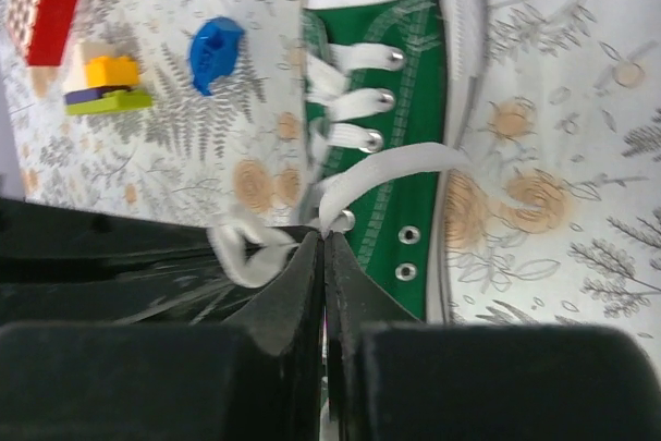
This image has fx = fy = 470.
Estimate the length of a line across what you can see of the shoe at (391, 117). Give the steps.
Actual size ≈ 7.2 cm
Endpoints: (306, 115), (465, 120)
Size in pixels = √((465 - 306)² + (120 - 115)²) = 159 px
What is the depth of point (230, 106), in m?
0.332
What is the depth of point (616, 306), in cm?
19.8
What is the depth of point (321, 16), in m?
0.217
